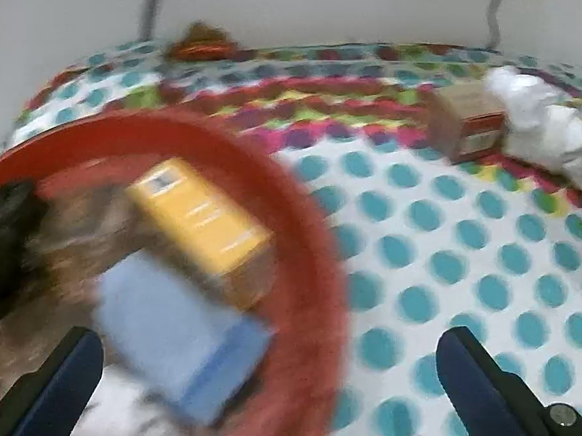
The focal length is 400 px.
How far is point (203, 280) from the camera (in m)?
0.236
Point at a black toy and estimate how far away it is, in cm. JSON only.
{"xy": [3, 242], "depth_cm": 23.3}
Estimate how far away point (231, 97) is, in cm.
35.0
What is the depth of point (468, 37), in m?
0.372
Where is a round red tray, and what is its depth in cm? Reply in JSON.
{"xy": [324, 229], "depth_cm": 20.9}
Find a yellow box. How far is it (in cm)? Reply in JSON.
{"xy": [201, 229], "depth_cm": 19.9}
